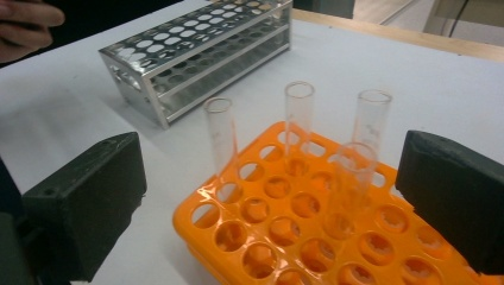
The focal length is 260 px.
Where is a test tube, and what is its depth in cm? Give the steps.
Location: (300, 90)
Edge pixels: (285, 128), (310, 128)
Size in the image = 310 - 285 = 25 px
Actual size: about 1.4 cm
Depth = focal length * actual size / size in the image = 260 * 1.4 / 25 = 14.6 cm
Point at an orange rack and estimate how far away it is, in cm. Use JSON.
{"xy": [249, 228], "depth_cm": 15.2}
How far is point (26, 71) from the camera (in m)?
0.44
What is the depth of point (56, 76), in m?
0.42
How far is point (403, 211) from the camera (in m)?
0.15
